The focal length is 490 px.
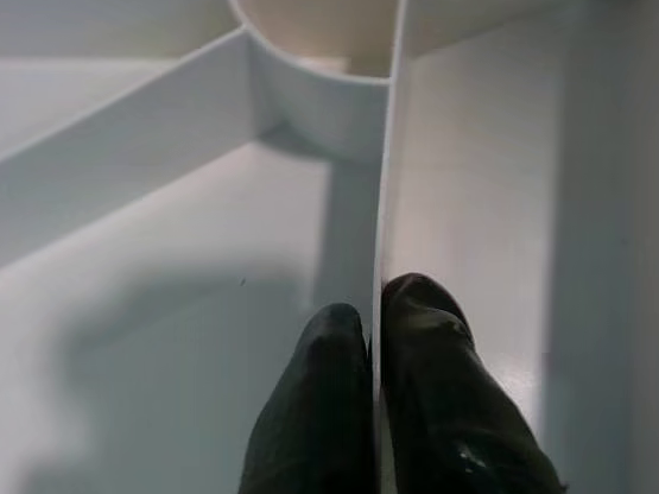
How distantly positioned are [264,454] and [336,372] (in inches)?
0.61

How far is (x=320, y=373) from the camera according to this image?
67mm

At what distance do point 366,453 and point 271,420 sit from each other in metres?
0.01

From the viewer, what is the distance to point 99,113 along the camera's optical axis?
162 millimetres

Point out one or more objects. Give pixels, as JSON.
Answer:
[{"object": "round leg socket", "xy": [327, 45]}]

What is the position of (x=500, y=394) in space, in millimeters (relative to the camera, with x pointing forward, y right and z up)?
(67, 24, -21)

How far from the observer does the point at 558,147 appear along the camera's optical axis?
5.48 inches

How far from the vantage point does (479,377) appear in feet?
0.22

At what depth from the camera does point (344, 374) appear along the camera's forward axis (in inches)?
2.87

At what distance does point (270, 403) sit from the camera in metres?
0.07

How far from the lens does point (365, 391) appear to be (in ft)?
0.25

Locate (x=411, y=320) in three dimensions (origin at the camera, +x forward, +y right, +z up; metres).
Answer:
(0.077, 0.013, -0.012)

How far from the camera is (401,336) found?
2.93 inches

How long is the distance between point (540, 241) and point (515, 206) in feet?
0.04
